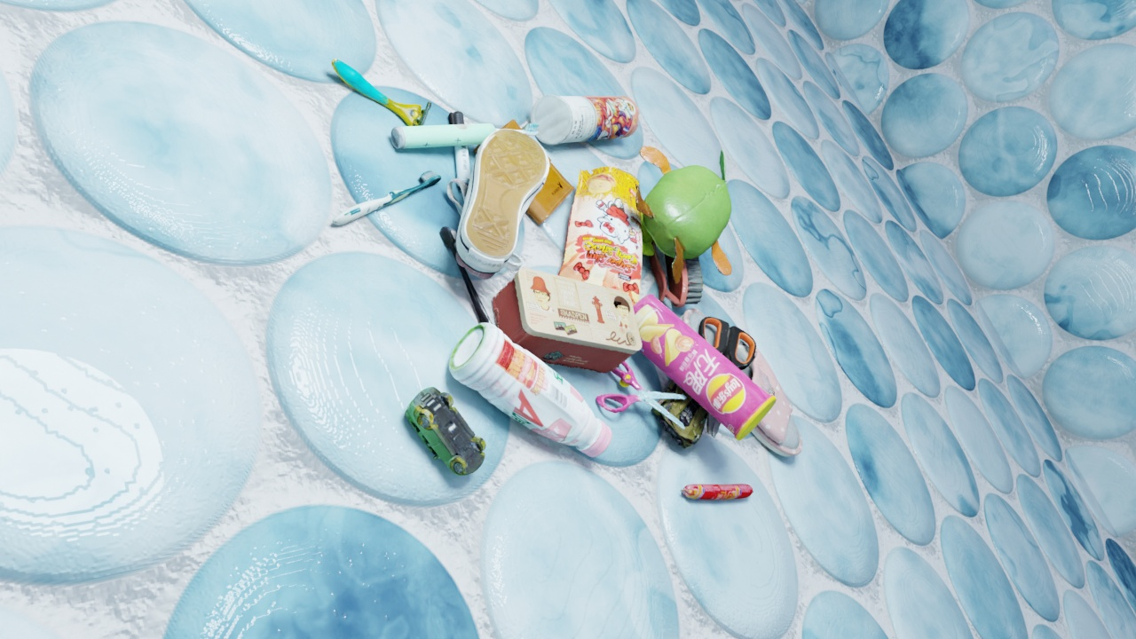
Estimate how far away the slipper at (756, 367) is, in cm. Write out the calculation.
Opposite edges: (695, 308), (785, 456)
Physical size parallel to the image plane ≈ 25.8 cm
Size in pixels = sqrt((785 - 695)^2 + (456 - 308)^2) = 173 px
Focal length ≈ 810 px
Distance = focal length * physical size / size in pixels = 810 * 25.8 / 173 = 120.8 cm
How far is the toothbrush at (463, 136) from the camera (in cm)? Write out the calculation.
Opposite edges: (390, 138), (537, 132)
Physical size parallel to the image plane ≈ 18.5 cm
Size in pixels = sqrt((537 - 390)^2 + (138 - 132)^2) = 147 px
Distance = focal length * physical size / size in pixels = 810 * 18.5 / 147 = 101.9 cm
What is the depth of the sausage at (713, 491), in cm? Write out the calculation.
Opposite edges: (681, 492), (752, 492)
Physical size parallel to the image plane ≈ 9.2 cm
Size in pixels = 752 - 681 = 71 px
Distance = focal length * physical size / size in pixels = 810 * 9.2 / 71 = 105.0 cm
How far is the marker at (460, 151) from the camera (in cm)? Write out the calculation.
Opposite edges: (454, 111), (464, 193)
Physical size parallel to the image plane ≈ 10.5 cm
Size in pixels = sqrt((464 - 454)^2 + (193 - 111)^2) = 83 px
Distance = focal length * physical size / size in pixels = 810 * 10.5 / 83 = 102.5 cm
